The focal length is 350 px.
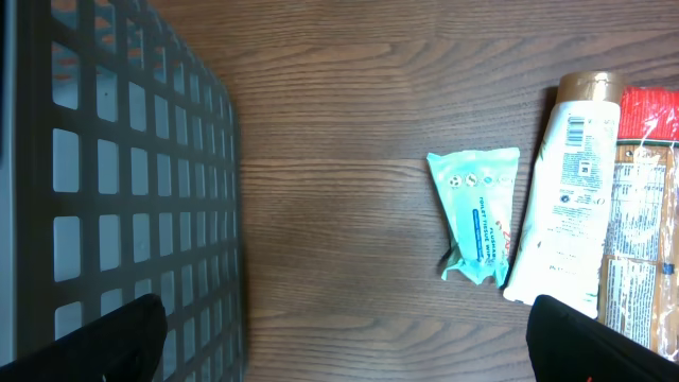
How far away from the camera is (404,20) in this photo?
0.36 metres

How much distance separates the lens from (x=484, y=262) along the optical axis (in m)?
0.31

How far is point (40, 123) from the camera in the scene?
4.88 inches

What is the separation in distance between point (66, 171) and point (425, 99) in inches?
11.98

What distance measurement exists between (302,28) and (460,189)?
0.24 m

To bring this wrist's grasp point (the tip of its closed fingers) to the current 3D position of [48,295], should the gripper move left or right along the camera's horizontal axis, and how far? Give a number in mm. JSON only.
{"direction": "left", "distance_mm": 106}

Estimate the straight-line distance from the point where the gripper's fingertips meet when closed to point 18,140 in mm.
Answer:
121

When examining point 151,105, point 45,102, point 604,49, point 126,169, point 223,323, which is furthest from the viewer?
point 604,49

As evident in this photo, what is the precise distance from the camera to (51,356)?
0.06 metres

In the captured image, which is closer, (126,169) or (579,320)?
(579,320)

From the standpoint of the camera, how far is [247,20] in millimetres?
386

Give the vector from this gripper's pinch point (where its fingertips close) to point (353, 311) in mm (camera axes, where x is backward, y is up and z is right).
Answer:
(-261, -90, 14)

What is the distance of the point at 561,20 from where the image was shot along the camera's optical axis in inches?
13.14

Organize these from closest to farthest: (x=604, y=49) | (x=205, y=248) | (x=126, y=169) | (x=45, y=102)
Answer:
1. (x=45, y=102)
2. (x=126, y=169)
3. (x=205, y=248)
4. (x=604, y=49)

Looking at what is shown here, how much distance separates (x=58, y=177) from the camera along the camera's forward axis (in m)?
0.13

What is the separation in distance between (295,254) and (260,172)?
0.316ft

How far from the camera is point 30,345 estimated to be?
117 millimetres

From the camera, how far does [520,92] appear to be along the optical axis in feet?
1.11

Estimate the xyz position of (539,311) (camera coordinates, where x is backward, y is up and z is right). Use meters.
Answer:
(-0.089, -0.031, 0.052)

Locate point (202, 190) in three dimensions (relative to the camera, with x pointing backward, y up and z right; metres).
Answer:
(-0.266, 0.001, -0.107)

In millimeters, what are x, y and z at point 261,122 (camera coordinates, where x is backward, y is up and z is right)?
(-379, 77, -87)

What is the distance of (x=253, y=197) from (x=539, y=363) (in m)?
0.33

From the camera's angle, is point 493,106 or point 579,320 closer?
point 579,320

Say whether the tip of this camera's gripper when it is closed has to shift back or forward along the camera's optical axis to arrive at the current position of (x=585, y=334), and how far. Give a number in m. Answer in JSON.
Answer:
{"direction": "back", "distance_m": 0.023}

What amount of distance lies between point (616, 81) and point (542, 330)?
30.2cm

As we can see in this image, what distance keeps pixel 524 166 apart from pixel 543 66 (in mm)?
100
